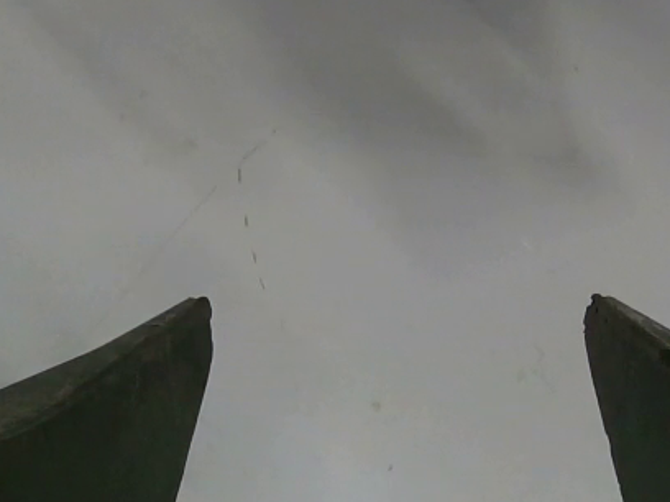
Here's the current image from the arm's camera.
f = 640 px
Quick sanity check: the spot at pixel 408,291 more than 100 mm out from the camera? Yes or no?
yes
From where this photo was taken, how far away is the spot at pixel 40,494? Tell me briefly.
I'd estimate 85 mm.
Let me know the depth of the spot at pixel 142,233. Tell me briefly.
Roughly 270 mm from the viewpoint.
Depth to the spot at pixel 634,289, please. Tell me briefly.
292 mm, roughly.
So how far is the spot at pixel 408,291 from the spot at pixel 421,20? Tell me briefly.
~121 mm
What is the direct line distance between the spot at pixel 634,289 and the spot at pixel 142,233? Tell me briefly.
Around 223 mm, point to point.
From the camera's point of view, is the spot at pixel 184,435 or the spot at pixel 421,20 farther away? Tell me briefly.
Looks like the spot at pixel 421,20.
